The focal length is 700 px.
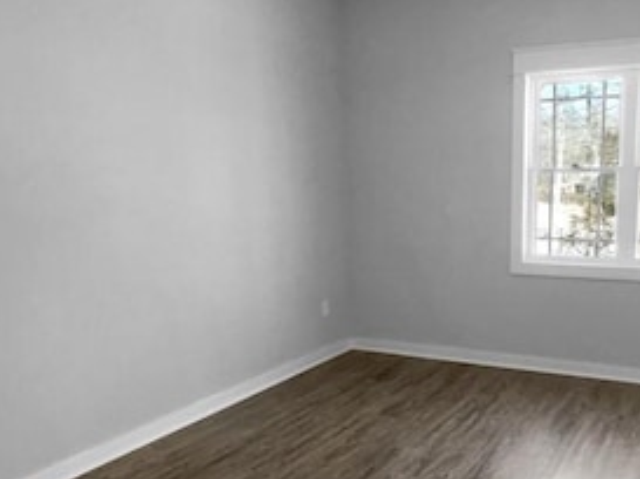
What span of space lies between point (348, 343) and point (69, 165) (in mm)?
2951

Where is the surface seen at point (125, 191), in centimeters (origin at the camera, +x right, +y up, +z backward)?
(-99, 22, -375)

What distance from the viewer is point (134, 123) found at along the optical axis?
12.5 feet

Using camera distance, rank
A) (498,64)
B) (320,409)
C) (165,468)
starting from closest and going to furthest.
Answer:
(165,468) < (320,409) < (498,64)

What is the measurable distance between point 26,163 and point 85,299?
0.68m

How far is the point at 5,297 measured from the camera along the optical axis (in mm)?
3121

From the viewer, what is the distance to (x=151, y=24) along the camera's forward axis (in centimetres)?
392

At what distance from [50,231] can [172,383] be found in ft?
3.78

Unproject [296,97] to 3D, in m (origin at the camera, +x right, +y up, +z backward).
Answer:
(-0.15, 0.94, -5.12)

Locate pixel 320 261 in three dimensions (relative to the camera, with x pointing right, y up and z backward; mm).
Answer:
(11, -202, -5386)

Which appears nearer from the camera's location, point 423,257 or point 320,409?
point 320,409

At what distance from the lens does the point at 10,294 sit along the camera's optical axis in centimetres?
314

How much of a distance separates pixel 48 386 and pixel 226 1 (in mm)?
2491

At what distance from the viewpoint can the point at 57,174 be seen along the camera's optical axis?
3389mm

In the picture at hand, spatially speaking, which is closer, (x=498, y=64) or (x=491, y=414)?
(x=491, y=414)

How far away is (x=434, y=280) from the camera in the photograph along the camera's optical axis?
5377 millimetres

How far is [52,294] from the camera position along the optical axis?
3.33 metres

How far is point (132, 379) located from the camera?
12.3 feet

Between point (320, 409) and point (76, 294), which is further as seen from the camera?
point (320, 409)

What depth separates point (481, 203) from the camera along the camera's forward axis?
516cm

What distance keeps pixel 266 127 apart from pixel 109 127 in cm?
135

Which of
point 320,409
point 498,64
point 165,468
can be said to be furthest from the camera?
point 498,64

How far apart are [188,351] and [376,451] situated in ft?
4.31
